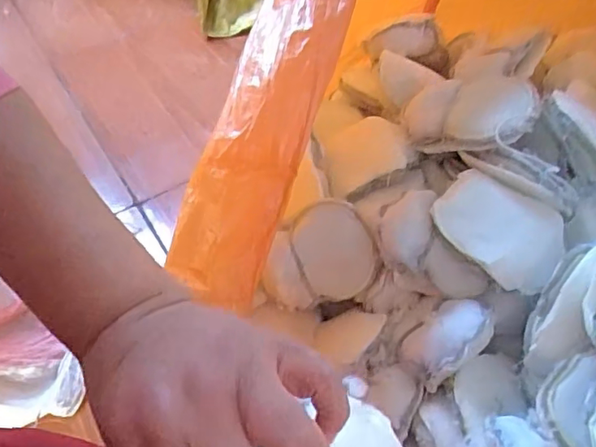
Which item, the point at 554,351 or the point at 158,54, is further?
the point at 158,54

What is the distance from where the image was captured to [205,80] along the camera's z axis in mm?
1396

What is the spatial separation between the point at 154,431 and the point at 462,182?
587 mm

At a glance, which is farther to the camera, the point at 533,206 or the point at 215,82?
the point at 215,82

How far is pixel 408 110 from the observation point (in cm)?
81.4

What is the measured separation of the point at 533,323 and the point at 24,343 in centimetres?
71.0

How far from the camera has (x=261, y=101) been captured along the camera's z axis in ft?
2.014

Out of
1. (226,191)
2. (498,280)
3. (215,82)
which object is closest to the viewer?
(226,191)

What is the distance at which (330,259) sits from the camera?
0.758m

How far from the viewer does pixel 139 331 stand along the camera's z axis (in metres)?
0.253

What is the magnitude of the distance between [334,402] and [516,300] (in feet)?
1.777

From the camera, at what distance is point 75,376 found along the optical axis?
826 millimetres

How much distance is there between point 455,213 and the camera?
698 millimetres

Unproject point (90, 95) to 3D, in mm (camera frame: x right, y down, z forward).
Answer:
(-478, -295, 1267)

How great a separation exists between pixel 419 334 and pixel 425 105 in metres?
0.334

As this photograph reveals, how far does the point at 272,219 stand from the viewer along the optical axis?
621 millimetres

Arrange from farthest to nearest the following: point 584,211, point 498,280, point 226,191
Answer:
1. point 584,211
2. point 498,280
3. point 226,191

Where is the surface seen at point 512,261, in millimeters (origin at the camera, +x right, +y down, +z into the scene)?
(265, 47, 679)

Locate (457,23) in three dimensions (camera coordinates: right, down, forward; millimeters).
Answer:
(277, -346, 954)

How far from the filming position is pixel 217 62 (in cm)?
141.8

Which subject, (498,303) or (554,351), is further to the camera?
(498,303)

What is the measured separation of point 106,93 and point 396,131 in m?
0.741

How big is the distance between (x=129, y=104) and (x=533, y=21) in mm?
838
